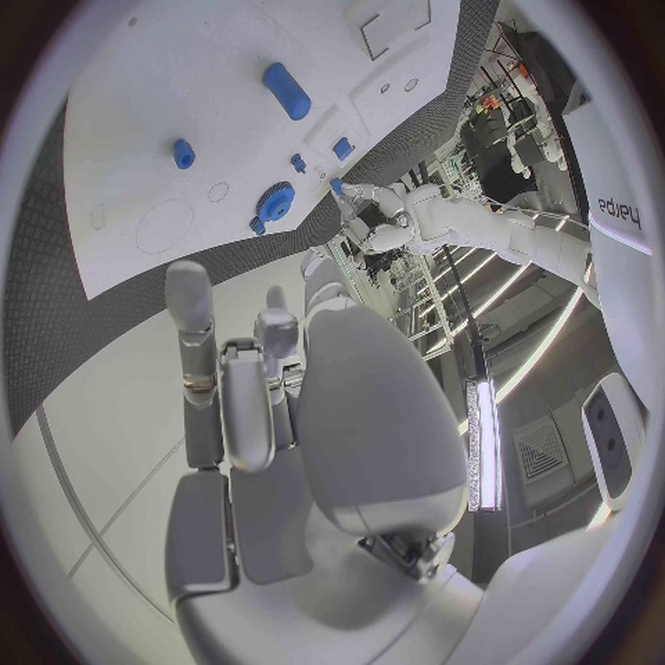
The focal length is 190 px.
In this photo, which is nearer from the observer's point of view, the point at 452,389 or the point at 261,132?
the point at 261,132

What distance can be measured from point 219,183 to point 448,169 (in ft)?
10.88

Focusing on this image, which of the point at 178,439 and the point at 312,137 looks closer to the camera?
the point at 312,137

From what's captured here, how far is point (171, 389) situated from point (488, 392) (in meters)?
1.46

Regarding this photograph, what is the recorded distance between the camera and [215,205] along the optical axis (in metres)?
0.17

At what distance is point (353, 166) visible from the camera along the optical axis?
318 mm

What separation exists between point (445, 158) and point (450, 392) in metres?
2.70

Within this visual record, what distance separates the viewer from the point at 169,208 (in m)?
0.13

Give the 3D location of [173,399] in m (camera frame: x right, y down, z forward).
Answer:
(-0.850, 0.303, 0.812)

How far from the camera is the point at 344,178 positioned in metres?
0.34

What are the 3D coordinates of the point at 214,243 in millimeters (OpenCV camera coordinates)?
(-165, -104, 234)

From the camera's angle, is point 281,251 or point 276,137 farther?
point 281,251

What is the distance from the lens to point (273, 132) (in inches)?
5.50

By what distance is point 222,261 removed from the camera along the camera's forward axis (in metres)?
0.30

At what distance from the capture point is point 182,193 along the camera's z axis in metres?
0.12

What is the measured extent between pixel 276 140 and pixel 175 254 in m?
0.16

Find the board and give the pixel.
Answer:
(208,97)

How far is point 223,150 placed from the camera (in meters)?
0.12
